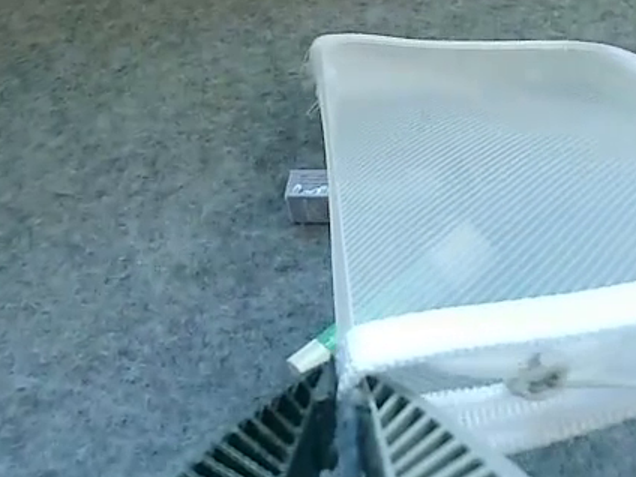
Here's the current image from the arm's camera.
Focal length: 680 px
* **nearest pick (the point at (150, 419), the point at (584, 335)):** The point at (584, 335).
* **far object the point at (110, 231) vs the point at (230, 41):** The point at (230, 41).
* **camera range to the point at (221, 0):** 15 in.
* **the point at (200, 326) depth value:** 10 in.
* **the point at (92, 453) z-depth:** 9 in.
